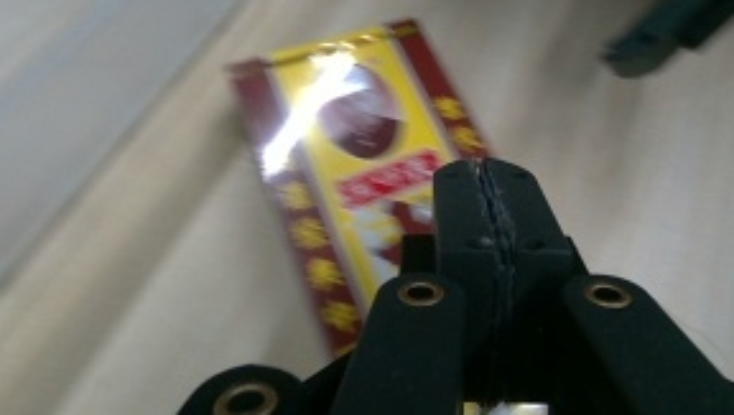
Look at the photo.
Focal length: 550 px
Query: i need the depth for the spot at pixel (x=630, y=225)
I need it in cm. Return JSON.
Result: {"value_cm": 16.6}
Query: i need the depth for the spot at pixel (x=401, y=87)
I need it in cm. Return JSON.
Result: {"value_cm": 15.0}
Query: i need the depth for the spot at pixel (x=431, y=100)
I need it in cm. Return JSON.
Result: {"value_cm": 14.8}
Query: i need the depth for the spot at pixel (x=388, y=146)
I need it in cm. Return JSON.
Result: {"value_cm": 14.2}
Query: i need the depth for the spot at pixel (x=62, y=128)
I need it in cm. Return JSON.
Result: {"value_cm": 14.2}
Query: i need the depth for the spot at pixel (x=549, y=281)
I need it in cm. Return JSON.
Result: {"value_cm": 7.6}
